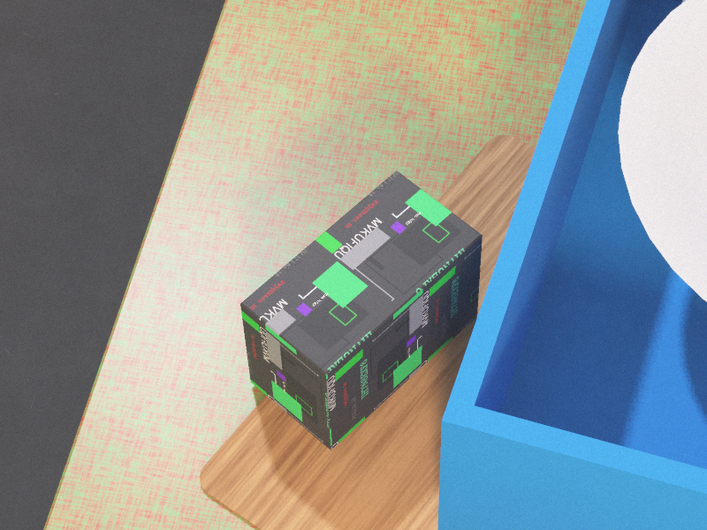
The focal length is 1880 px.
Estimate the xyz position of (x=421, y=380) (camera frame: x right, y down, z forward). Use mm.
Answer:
(36, 62, 1015)

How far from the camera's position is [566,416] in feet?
3.272

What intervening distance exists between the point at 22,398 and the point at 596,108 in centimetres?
86.4

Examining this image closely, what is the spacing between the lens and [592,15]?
3.276ft

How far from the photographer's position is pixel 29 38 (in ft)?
6.689

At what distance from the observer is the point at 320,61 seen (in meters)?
1.144

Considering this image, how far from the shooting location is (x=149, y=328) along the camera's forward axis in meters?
1.040

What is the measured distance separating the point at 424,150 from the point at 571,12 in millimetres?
140

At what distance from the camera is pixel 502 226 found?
1.070 meters

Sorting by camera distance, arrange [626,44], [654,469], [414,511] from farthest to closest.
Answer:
[626,44] > [414,511] > [654,469]

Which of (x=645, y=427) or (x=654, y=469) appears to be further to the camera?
(x=645, y=427)

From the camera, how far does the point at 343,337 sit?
3.074ft

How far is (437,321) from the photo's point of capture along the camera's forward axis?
39.23 inches

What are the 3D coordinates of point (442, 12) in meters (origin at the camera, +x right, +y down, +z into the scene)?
(0.055, -0.156, 1.163)

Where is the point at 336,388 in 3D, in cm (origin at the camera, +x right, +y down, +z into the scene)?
(-0.9, 6.2, 94.6)

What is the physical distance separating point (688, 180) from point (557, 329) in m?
0.110

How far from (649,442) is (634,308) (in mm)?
83

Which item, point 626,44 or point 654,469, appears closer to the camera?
point 654,469

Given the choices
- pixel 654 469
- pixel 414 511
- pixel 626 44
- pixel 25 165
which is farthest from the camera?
pixel 25 165

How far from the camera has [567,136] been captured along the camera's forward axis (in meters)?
0.968

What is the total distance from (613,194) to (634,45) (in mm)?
113

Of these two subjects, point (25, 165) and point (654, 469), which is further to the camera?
point (25, 165)

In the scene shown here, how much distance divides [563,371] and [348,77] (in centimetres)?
24.0
